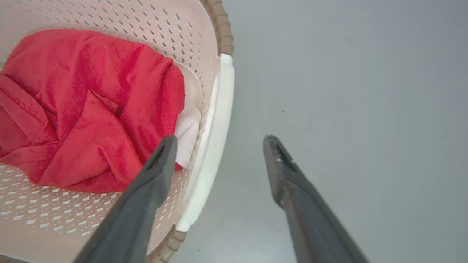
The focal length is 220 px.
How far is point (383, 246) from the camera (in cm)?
29.9
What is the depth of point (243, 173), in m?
0.311
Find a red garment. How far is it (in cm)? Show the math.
Position in the image: (80, 104)
Edge pixels: (56, 186), (96, 32)
Apparent size = √((96 − 56)² + (186 − 32)²) = 159 px
Physical size ≈ 18.6 cm
Distance = focal length × physical size / apparent size = 220 × 18.6 / 159 = 25.7 cm
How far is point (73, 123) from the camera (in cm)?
25.3
